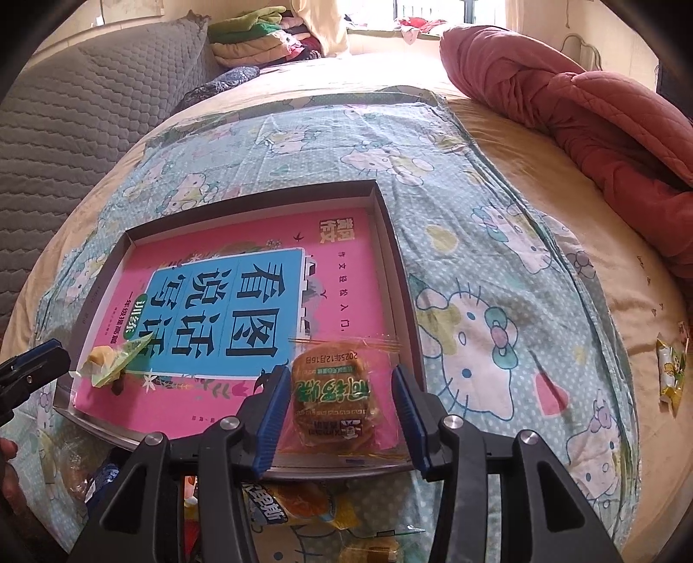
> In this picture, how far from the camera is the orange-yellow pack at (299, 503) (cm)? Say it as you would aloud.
Ten centimetres
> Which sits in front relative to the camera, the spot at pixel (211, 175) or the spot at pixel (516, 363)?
The spot at pixel (516, 363)
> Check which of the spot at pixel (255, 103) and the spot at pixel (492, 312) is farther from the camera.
The spot at pixel (255, 103)
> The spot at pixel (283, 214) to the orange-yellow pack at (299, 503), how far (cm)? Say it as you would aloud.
Twenty-four centimetres
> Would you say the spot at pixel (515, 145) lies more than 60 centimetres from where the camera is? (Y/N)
N
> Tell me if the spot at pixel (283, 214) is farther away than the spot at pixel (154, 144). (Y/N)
N
